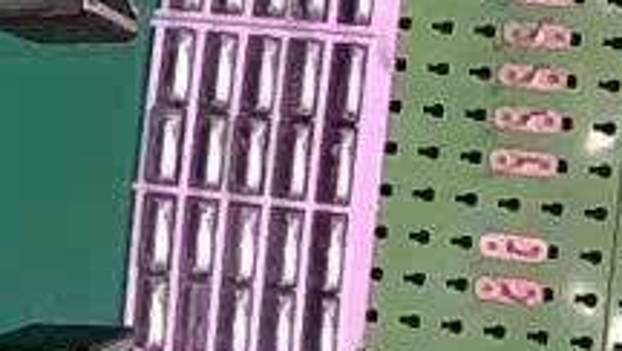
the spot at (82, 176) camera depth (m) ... 0.58
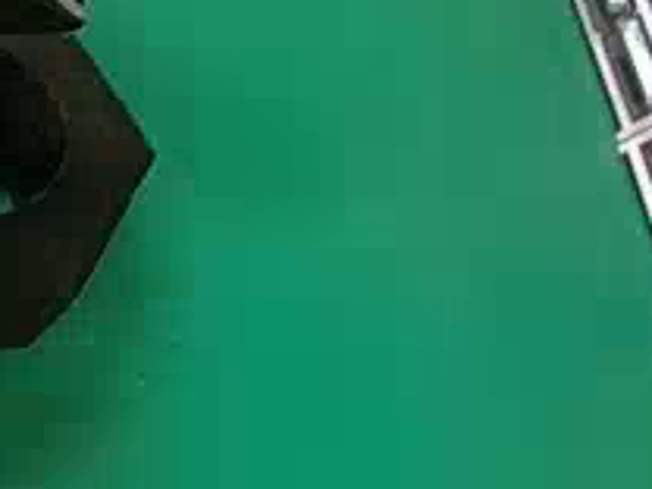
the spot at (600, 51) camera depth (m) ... 0.49
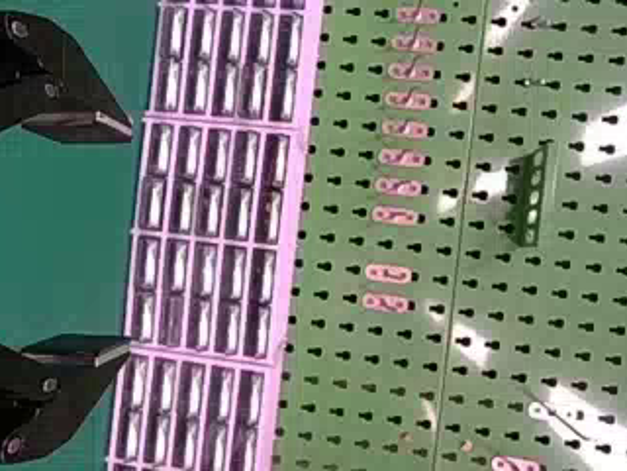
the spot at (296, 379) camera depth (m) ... 0.73
